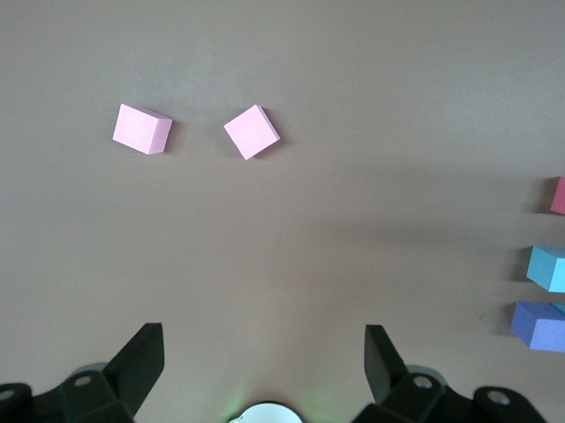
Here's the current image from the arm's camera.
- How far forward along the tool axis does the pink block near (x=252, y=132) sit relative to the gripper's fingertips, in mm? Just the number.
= 383
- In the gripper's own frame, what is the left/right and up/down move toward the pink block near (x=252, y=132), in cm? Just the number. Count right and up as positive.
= (-4.2, 15.8)
